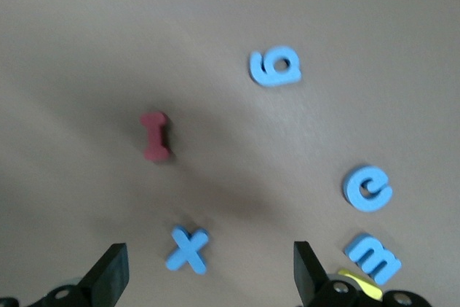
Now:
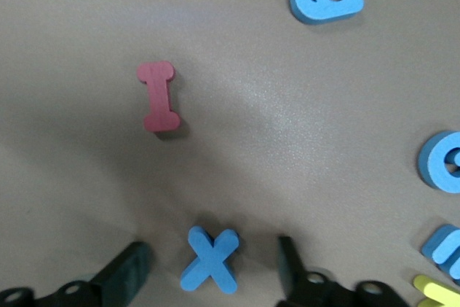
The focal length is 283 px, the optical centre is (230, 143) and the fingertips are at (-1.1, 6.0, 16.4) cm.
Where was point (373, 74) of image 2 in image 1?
[308, 124]
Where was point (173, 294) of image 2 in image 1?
[161, 272]
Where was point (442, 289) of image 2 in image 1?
[358, 280]
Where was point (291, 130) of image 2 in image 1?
[249, 162]
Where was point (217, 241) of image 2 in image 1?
[192, 237]
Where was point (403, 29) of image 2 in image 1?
[331, 94]
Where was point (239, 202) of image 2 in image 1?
[210, 210]
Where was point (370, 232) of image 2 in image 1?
[307, 237]
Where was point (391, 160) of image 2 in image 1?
[323, 186]
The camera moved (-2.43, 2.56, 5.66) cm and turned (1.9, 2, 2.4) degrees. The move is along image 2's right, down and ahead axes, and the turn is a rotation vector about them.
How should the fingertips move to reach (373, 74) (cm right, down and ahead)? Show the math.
Same point in image 1: (308, 124)
Lens distortion: small
With the camera's turn undone = (308, 124) rotated by (-1.9, -2, -2.4) degrees = (297, 131)
Disparity in x = 297 - 373 = -76 px
Pixels from centre = 297 - 230 = 67 px
Depth = (focal length * move right - pixels from centre * move ahead) / disparity = (283 * (-2.43) - 67 * 5.66) / (-76) = (-687.69 - 379.22) / (-76) = -1066.91 / (-76) = 14.0 cm
Right of the camera = (x - centre x) * depth / focal length = (373 - 230) * 14.0 / 283 = 7.1 cm
Down from the camera = (y - centre y) * depth / focal length = (74 - 143) * 14.0 / 283 = -3.4 cm
From the fingertips = (right, down, depth) - fingertips = (7.1, -3.4, 14.0) - (-1.1, 6.0, 16.4) = (8.2, -9.4, -2.4) cm
Between the fingers? no
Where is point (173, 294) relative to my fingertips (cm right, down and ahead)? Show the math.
Same point in image 1: (161, 272)
Lens distortion: small
With the camera's turn undone = (161, 272) rotated by (-1.9, -2, -2.4) degrees = (155, 288)
Disparity in x = 155 - 173 = -18 px
Pixels from centre = 155 - 230 = -75 px
Depth = (focal length * move right - pixels from centre * move ahead) / disparity = (283 * (-2.43) - (-75) * 5.66) / (-18) = (-687.69 - (-424.5)) / (-18) = -263.19 / (-18) = 14.6 cm
Right of the camera ~ -3.0 cm
Down from the camera ~ 7.9 cm
From the fingertips = (right, down, depth) - fingertips = (-3.0, 7.9, 14.6) - (-1.1, 6.0, 16.4) = (-1.9, 1.9, -1.8) cm
Between the fingers? maybe
